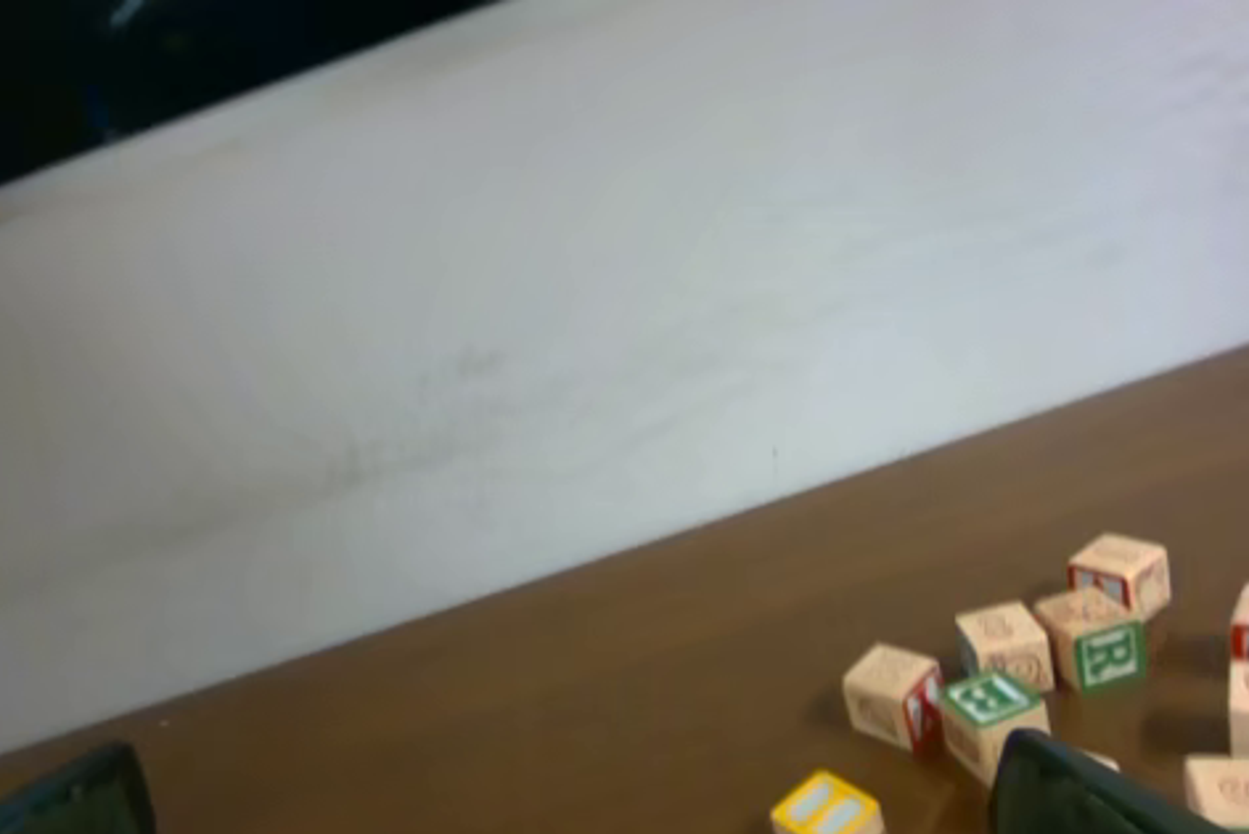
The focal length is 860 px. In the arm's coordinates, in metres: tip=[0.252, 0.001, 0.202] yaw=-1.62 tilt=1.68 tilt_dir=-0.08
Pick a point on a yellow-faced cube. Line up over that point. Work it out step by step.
Yellow-faced cube: at (829, 830)
Spot straight below the gripper: below the image
Offset right in the image ≈ 0.038 m
Offset up in the image ≈ 0.173 m
Image right, in the arm's axes = (cos(yaw), sin(yaw)) = (cos(-1.62), sin(-1.62)) = (-0.049, -0.999)
Image up, in the arm's axes = (-sin(yaw), cos(yaw)) = (0.999, -0.049)
Move = offset right * image right + offset up * image up = 0.038 * (-0.049, -0.999) + 0.173 * (0.999, -0.049) = (0.171, -0.046) m
New position = tip + move = (0.252, 0.001) + (0.171, -0.046) = (0.423, -0.045) m
Length of the move = sqrt(0.171^2 + (-0.046)^2) = 0.177 m
Lined up already (within 0.02 m)? 0.177 >= 0.02, so no
